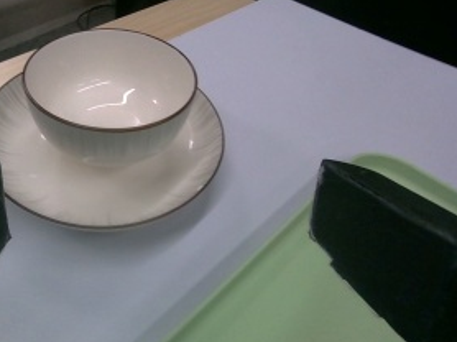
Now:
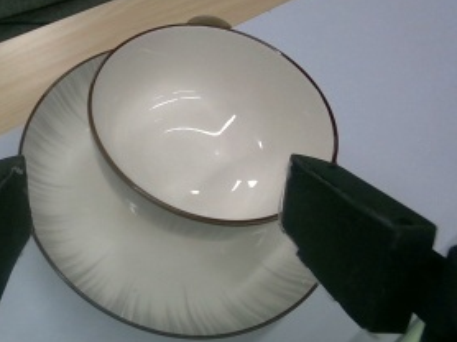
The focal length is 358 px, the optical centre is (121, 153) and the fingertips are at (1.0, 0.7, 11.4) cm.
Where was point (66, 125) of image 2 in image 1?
[16, 113]
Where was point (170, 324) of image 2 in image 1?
[109, 222]
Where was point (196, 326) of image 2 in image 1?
[130, 221]
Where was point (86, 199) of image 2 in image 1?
[35, 162]
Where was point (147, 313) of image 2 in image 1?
[89, 218]
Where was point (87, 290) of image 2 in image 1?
[36, 207]
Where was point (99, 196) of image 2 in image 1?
[45, 160]
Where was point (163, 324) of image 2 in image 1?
[103, 222]
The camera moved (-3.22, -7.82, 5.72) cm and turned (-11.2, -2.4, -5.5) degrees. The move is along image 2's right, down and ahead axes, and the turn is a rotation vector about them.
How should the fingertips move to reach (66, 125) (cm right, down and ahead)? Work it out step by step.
Same point in image 1: (16, 113)
Lens distortion: small
Without the rotation = (16, 113) rotated by (11.2, 2.4, 5.5) degrees = (36, 31)
Shift in y = 31 - 125 = -94 px
Pixels from centre = 31 - 153 = -122 px
Depth = (focal length · move down - pixels from centre · move ahead) / shift = (358 · (-7.82) - (-122) · 5.72) / (-94) = (-2799.56 - (-697.84)) / (-94) = -2101.72 / (-94) = 22.4 cm
Right of the camera = (x - centre x) · depth / focal length = (66 - 121) · 22.4 / 358 = -3.4 cm
Down from the camera = (y - centre y) · depth / focal length = (125 - 153) · 22.4 / 358 = -1.8 cm
From the fingertips = (right, down, depth) - fingertips = (-3.4, -1.8, 22.4) - (1.0, 0.7, 11.4) = (-4.4, -2.5, 11.0) cm
Between the fingers? no
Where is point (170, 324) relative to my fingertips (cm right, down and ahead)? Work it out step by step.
Same point in image 1: (109, 222)
Lens distortion: small
Without the rotation = (109, 222) rotated by (11.2, 2.4, 5.5) degrees = (121, 151)
Shift in y = 151 - 324 = -173 px
Pixels from centre = 151 - 153 = -2 px
Depth = (focal length · move down - pixels from centre · move ahead) / shift = (358 · (-7.82) - (-2) · 5.72) / (-173) = (-2799.56 - (-11.44)) / (-173) = -2788.12 / (-173) = 16.1 cm
Right of the camera = (x - centre x) · depth / focal length = (170 - 121) · 16.1 / 358 = 2.2 cm
Down from the camera = (y - centre y) · depth / focal length = (324 - 153) · 16.1 / 358 = 7.7 cm
From the fingertips = (right, down, depth) - fingertips = (2.2, 7.7, 16.1) - (1.0, 0.7, 11.4) = (1.2, 7.0, 4.7) cm
Between the fingers? no
